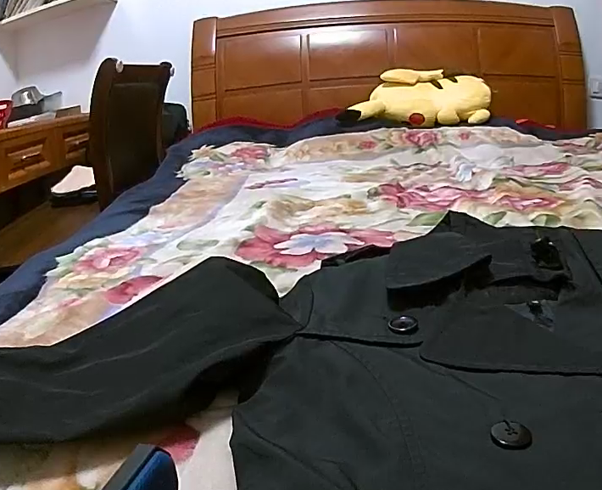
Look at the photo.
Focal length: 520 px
How far does the spot at column 312, row 235 lie from the point of view of this shot (metres)? Answer in a sentence. From the viewpoint of this photo, the spot at column 312, row 235 is 0.674 m away.
3 m — is the wooden headboard near column 390, row 59 closer than that to the camera? Yes.
From where the camera sits, does the spot at column 119, row 442 lie nearer than the yellow plush toy near column 424, row 97? Yes.
Compare the depth of the spot at column 404, row 446 and the spot at column 151, row 433; which is closer to the camera? Answer in a sentence. Comparing the spot at column 404, row 446 and the spot at column 151, row 433, the smaller distance from the camera belongs to the spot at column 404, row 446.
